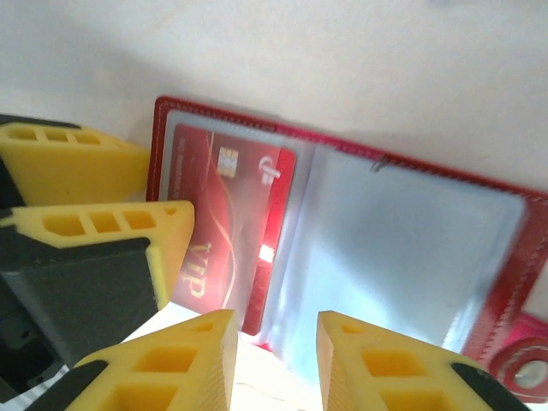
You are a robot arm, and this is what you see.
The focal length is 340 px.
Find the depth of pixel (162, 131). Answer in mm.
approx. 152 millimetres

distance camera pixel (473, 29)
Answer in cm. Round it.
approx. 10 centimetres

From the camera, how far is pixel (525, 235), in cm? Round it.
approx. 11 centimetres

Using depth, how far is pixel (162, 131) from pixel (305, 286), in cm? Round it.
approx. 9 centimetres

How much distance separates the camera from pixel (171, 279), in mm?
approx. 126 millimetres

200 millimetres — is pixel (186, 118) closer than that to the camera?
yes

